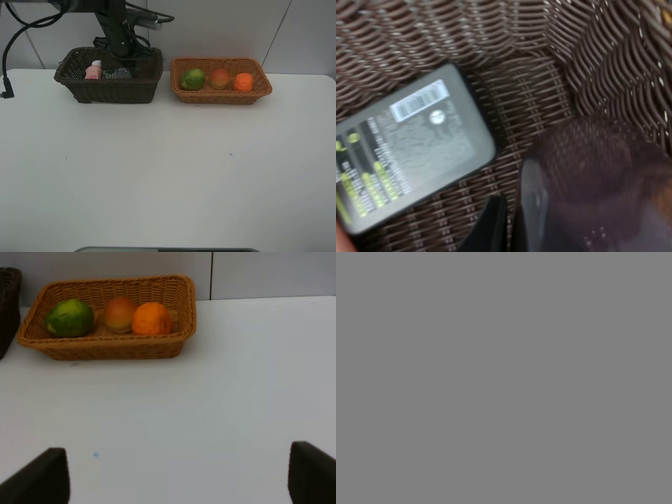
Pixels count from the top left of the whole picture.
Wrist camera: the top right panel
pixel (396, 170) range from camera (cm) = 18
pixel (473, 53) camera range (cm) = 21
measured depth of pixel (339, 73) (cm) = 20
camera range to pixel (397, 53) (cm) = 19
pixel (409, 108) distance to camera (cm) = 18
